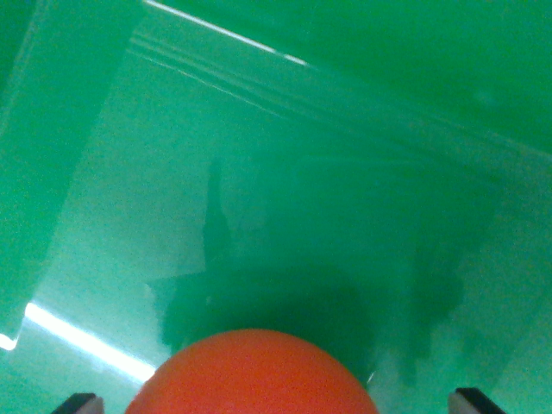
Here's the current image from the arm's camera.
What's the range from the camera to the green bin @ [285, 216]? I need it in inches. Reply in plain English.
7 inches.

nearer the camera? point [448, 310] or the round orange-red fruit @ [255, 375]
Reply in plain English.
It's the round orange-red fruit @ [255, 375].

If you measured straight from the round orange-red fruit @ [255, 375] to the green bin @ [285, 216] with a ruler, what would you get? I need it in inches. Reply in plain English.
It comes to 2 inches.

From point [375, 260], how far is point [364, 330]? I need it in inches. Reply in plain English.
Around 1 inch, point to point.

What is the depth value of point [34, 400]? I need it in inches. Reply in plain English.
7 inches.

